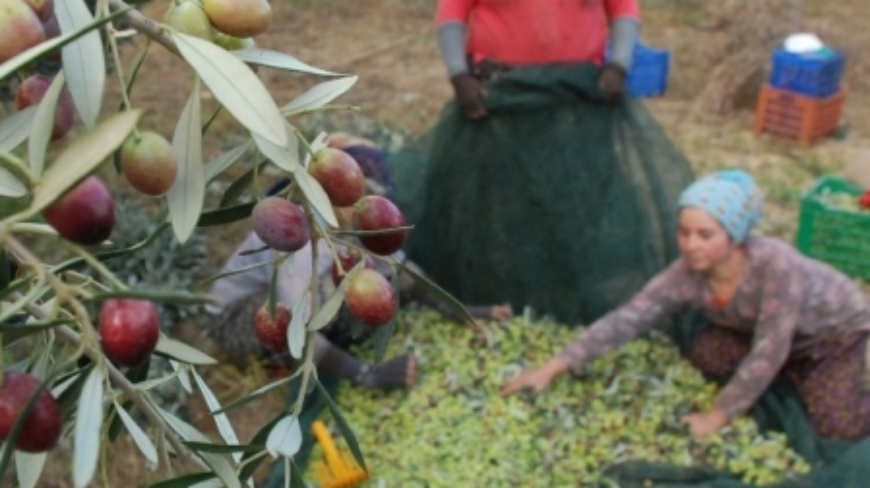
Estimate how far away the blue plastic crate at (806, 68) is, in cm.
595.7
